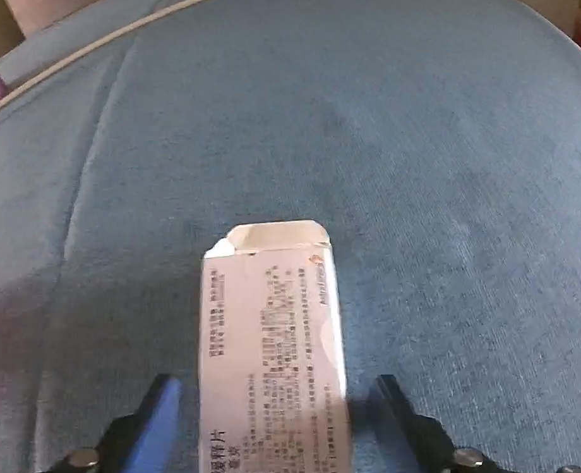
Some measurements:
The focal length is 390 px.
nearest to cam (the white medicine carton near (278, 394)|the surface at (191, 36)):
the white medicine carton near (278, 394)
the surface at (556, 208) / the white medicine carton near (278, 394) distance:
163 mm
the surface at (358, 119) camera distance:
214 mm
